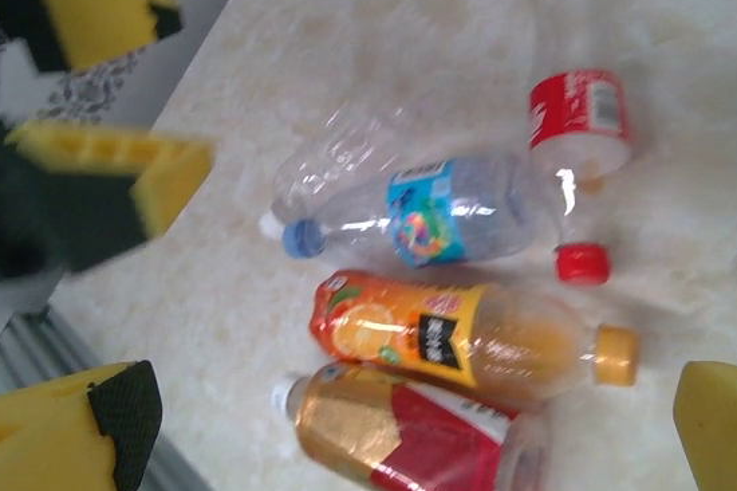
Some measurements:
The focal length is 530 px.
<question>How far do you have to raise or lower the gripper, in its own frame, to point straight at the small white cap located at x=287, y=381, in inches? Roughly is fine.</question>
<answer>It's 8 inches down.</answer>
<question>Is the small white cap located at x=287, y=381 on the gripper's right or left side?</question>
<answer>Should be left.</answer>
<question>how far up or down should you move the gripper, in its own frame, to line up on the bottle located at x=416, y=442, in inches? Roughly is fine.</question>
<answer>Shift 7 inches down.</answer>
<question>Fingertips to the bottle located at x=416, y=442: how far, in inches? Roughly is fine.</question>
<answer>About 8 inches from the bottle located at x=416, y=442.</answer>
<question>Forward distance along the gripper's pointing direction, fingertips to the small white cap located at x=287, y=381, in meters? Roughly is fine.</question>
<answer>0.20 meters.</answer>
